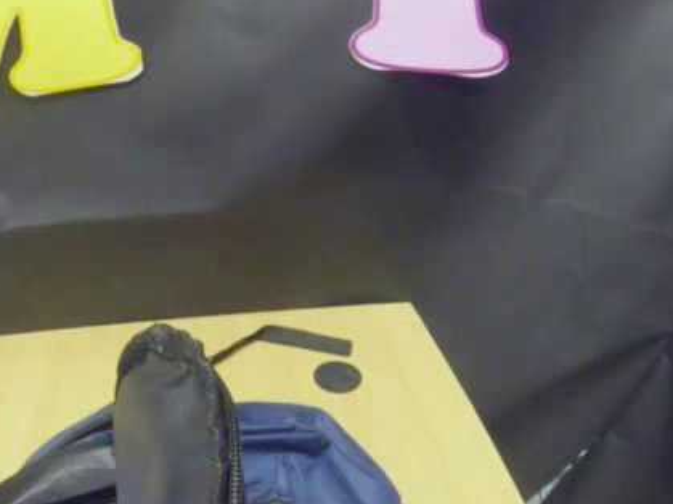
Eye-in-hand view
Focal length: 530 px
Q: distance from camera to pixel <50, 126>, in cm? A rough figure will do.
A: 55
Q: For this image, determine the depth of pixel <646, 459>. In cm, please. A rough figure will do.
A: 74
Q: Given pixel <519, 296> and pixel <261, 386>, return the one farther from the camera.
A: pixel <519, 296>
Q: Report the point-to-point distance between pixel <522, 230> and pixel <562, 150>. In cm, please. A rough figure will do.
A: 14
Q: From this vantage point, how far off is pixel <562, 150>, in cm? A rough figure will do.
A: 63
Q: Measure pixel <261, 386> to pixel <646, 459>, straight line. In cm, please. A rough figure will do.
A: 68
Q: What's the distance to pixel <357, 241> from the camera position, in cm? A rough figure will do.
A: 69
